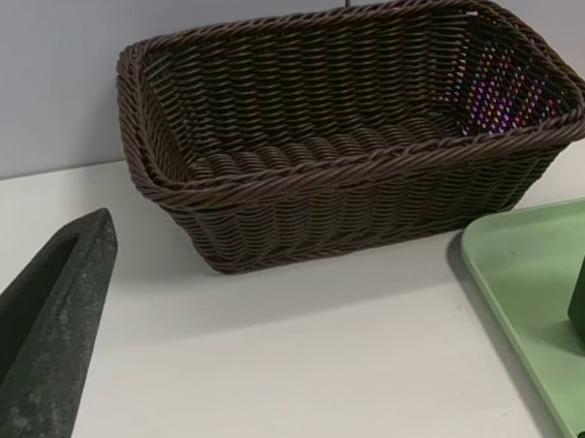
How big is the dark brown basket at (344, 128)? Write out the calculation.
Physical size ≈ 29.1 cm
Edge pixels: (129, 166), (584, 83)
Size in pixels = √((584 - 129)² + (166 - 83)²) = 463 px
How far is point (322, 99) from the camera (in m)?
0.55
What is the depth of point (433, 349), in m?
0.40
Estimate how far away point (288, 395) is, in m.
0.38
